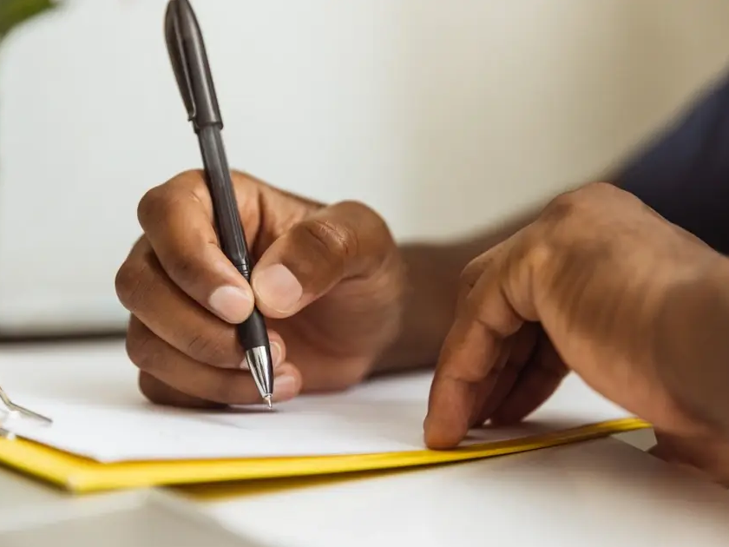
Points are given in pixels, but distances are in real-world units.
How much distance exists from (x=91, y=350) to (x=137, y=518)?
12.1 inches

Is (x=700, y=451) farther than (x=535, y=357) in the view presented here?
No

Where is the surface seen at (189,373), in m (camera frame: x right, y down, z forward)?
(-0.07, 0.04, 0.35)

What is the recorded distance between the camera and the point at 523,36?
0.76 m

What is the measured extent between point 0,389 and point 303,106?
0.41 metres

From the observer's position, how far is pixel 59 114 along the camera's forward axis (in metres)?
0.56

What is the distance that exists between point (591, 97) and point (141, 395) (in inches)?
23.6

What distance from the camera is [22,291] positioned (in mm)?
557

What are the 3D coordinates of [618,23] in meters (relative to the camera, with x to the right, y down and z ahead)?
(0.25, -0.25, 0.82)

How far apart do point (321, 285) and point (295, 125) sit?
32 centimetres

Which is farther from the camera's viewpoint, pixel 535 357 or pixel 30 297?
pixel 30 297

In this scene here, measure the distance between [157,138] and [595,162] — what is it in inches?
18.0

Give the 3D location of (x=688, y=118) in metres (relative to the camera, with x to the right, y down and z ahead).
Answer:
(0.29, -0.14, 0.74)

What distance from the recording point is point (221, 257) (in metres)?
0.33

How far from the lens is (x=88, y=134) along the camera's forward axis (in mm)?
566

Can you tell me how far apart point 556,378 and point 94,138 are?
37cm

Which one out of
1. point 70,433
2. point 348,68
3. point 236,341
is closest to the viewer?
point 70,433

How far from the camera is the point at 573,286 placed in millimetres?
278

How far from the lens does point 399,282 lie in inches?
18.1

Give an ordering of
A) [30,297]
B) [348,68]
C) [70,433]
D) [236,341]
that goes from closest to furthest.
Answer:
1. [70,433]
2. [236,341]
3. [30,297]
4. [348,68]

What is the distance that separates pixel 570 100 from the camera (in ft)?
2.64

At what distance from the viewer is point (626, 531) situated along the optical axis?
24cm
